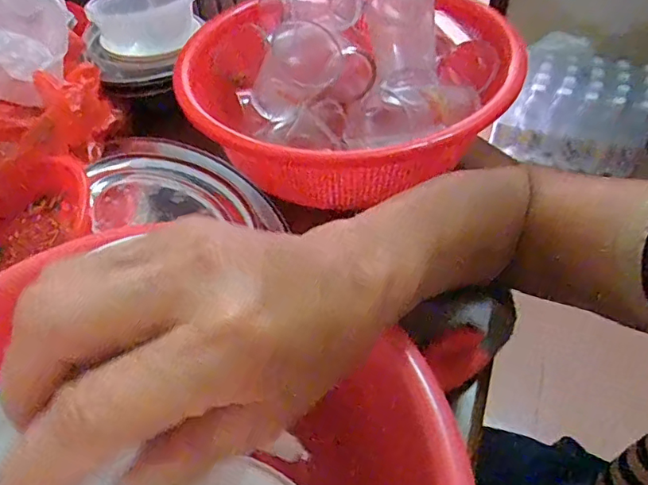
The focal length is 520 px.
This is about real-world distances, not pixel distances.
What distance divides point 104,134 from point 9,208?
0.12 metres

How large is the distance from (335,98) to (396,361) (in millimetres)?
275

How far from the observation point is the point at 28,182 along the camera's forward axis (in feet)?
1.45

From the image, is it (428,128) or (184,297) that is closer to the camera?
(184,297)

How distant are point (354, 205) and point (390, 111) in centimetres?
8.9

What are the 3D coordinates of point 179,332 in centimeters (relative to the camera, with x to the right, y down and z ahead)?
(-3.9, 2.4, 13.8)

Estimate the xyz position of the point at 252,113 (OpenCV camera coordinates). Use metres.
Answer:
(-0.067, -0.120, 0.474)

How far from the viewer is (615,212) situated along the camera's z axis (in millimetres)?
322

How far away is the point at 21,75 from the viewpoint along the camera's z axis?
428 mm

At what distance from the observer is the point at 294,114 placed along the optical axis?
0.46 meters

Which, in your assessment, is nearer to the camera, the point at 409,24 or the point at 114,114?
the point at 409,24

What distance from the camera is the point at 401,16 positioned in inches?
18.32

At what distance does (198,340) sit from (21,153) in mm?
397

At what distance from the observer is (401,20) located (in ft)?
1.53

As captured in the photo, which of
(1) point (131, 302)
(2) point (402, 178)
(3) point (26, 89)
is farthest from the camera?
(3) point (26, 89)

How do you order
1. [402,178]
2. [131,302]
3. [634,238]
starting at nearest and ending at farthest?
[131,302], [634,238], [402,178]

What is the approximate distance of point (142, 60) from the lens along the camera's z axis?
1.801 ft

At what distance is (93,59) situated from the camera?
53.9 centimetres

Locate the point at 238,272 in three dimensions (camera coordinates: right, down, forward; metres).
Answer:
(-0.025, 0.009, 0.153)

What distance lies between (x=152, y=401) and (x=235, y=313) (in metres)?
0.03

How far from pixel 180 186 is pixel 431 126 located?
220 mm

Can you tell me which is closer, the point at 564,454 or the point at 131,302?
the point at 131,302

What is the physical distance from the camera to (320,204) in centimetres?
43.2
